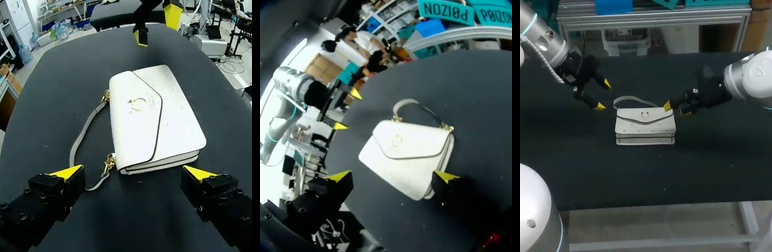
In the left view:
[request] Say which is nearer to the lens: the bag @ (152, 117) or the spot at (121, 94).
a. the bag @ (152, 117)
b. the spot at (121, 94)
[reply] a.
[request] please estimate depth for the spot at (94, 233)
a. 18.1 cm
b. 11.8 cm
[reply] a.
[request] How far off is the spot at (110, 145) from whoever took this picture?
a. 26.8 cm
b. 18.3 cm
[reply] a.
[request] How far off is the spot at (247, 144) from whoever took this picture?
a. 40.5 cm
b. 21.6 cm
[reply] b.
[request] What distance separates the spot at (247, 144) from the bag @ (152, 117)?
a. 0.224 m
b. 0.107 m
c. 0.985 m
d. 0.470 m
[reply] a.
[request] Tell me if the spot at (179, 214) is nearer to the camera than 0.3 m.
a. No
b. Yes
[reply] b.
